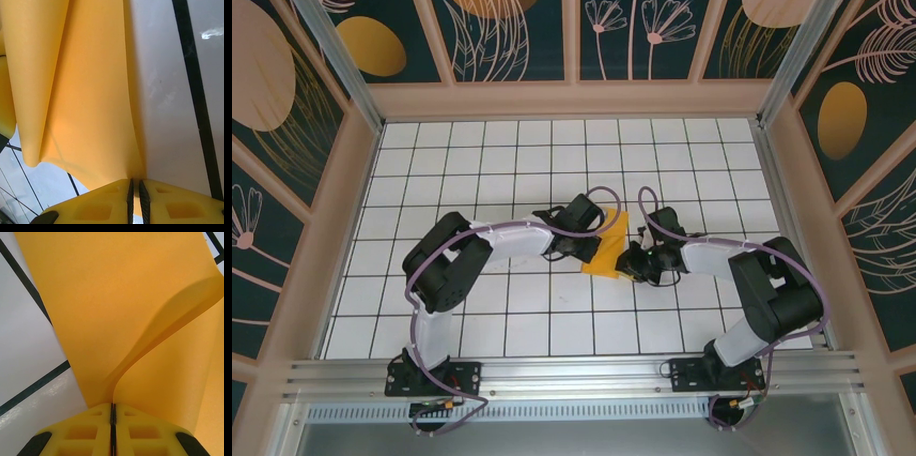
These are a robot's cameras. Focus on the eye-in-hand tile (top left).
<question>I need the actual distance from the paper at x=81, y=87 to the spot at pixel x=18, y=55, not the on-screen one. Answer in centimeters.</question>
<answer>Close to 2.6 centimeters.</answer>
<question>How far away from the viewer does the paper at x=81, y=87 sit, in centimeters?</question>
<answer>I'd estimate 9.1 centimeters.</answer>
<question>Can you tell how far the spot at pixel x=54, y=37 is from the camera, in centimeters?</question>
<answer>Close to 7.6 centimeters.</answer>
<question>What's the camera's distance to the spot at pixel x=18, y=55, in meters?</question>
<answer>Estimated at 0.080 meters.</answer>
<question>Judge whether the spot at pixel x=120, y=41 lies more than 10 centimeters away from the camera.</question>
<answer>no</answer>
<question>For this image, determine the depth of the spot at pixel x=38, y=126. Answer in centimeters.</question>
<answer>It's roughly 11.4 centimeters from the lens.</answer>
